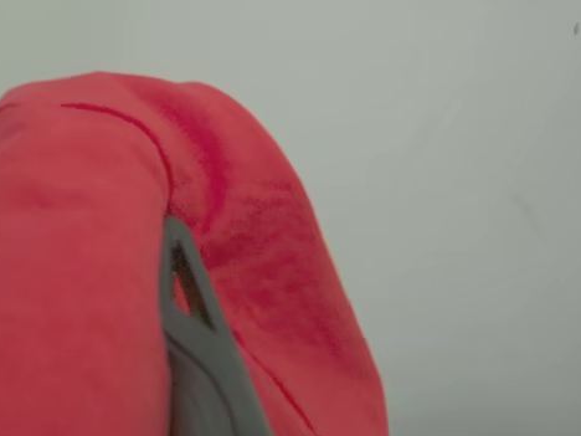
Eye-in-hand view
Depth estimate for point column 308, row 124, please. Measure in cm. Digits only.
60.4
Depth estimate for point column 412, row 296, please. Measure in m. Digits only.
0.657
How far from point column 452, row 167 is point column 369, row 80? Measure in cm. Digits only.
11.1
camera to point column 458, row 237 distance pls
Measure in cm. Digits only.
62.7
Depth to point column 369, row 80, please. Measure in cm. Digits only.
58.1
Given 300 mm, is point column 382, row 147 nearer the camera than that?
No
